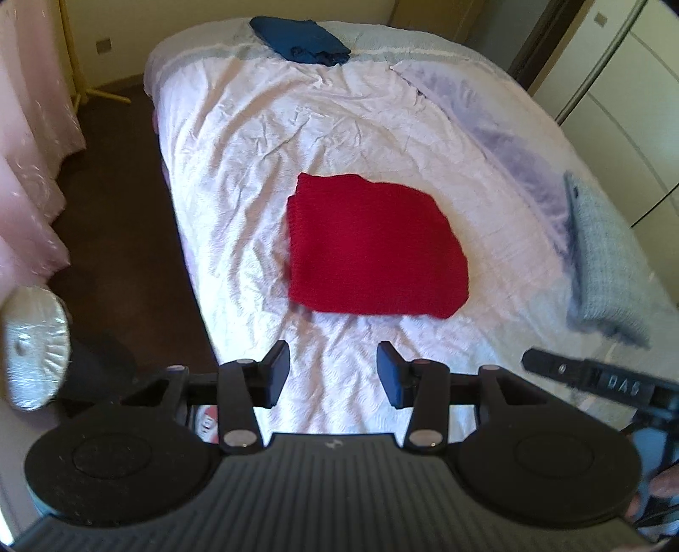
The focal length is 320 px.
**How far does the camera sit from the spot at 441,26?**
Approx. 67 inches.

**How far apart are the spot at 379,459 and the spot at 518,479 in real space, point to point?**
Approx. 1 inch.

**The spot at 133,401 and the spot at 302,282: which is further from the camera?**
The spot at 302,282.

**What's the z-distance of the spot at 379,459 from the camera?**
Approx. 2 inches.

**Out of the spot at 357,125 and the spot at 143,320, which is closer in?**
The spot at 357,125.

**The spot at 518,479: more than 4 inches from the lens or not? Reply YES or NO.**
NO.

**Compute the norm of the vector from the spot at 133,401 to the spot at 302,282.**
Approx. 13 inches.

